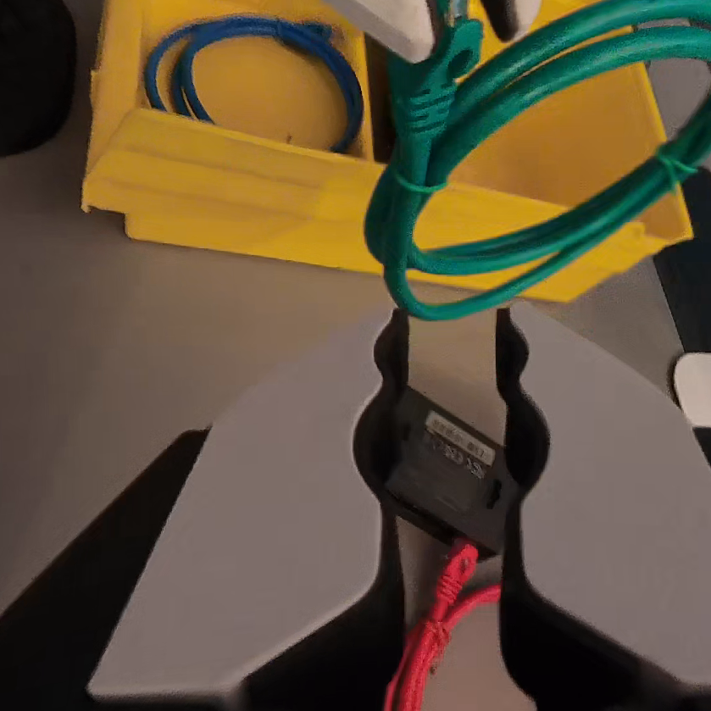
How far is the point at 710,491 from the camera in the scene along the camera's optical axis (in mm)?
79

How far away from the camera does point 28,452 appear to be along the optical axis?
302 millimetres

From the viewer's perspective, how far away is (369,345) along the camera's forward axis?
0.377 feet

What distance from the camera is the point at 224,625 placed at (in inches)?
2.84

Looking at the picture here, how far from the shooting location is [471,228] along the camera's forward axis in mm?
341

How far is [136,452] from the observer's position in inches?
12.40

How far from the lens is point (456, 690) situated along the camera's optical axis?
12.22 inches

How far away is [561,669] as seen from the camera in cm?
6.8

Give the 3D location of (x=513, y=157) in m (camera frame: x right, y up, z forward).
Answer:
(0.121, 0.144, 0.477)

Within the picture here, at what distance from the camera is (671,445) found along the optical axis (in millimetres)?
87
